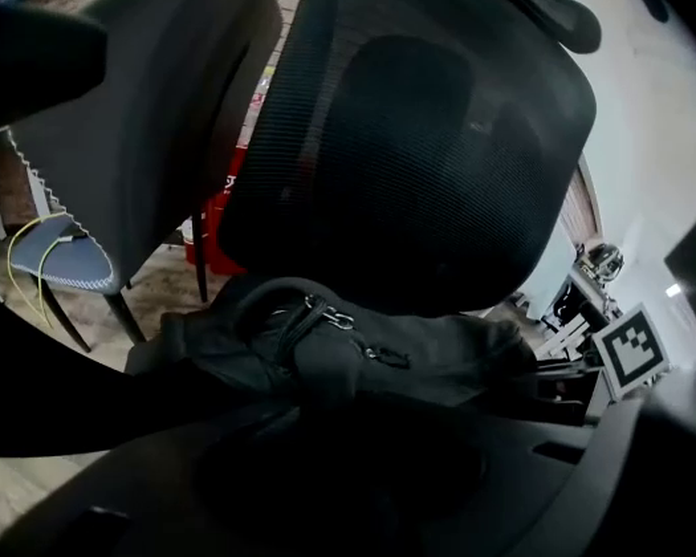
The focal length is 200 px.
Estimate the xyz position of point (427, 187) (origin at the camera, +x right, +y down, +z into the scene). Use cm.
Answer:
(8.5, -9.7, 20.0)

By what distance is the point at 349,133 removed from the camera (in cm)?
16.0

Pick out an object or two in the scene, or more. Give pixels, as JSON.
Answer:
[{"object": "bag", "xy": [346, 352]}, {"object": "mesh backrest", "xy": [424, 158]}, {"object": "blue seat", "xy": [69, 261]}]

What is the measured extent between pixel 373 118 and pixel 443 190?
104 millimetres

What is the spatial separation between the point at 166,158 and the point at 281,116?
0.487ft

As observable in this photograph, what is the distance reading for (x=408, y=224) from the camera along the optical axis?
21.8 cm

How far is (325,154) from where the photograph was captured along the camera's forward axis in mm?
166

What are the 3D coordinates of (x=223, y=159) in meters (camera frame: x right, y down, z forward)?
(-0.257, -0.258, 0.350)

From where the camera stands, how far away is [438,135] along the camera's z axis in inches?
6.74

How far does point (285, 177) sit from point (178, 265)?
2.993ft

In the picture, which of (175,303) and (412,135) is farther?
(175,303)

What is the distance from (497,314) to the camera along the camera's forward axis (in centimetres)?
150.3

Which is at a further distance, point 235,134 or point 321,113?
point 235,134

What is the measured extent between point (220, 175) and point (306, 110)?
0.361m

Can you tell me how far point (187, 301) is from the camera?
648 millimetres

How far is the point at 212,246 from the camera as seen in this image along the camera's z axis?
2.311 ft

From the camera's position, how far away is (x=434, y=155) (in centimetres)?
18.5

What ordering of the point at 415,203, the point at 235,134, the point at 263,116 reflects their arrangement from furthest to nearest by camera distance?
the point at 235,134 > the point at 415,203 > the point at 263,116
